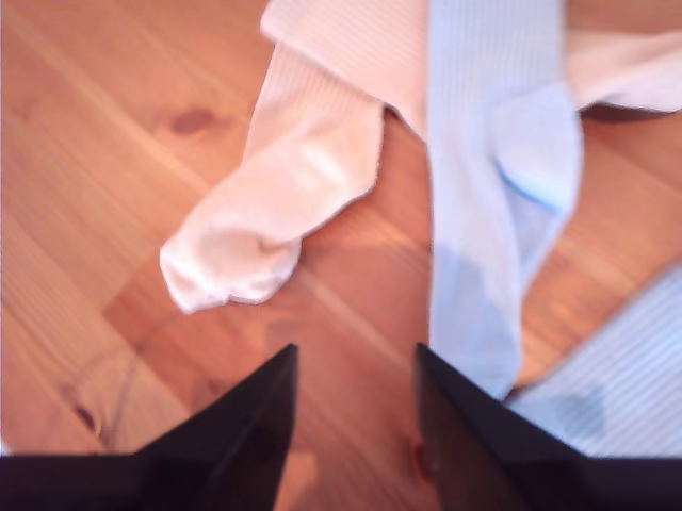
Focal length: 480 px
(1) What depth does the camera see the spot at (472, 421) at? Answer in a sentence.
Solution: The estimated depth of the spot at (472, 421) from the camera is 89 millimetres.
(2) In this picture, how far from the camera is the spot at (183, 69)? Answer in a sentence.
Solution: The range from the camera to the spot at (183, 69) is 296 millimetres.
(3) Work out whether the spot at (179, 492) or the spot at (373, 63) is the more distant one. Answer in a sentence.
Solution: Looking at the spot at (179, 492) and the spot at (373, 63), the one further back is the spot at (373, 63).
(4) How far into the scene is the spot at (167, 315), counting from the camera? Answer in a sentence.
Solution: The camera depth at the spot at (167, 315) is 259 millimetres.
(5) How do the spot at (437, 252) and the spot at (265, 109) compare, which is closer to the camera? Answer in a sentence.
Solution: In the comparison between the spot at (437, 252) and the spot at (265, 109), the closer to the camera is the spot at (437, 252).
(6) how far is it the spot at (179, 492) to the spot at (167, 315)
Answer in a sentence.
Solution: The direct distance between the spot at (179, 492) and the spot at (167, 315) works out to 210 millimetres.
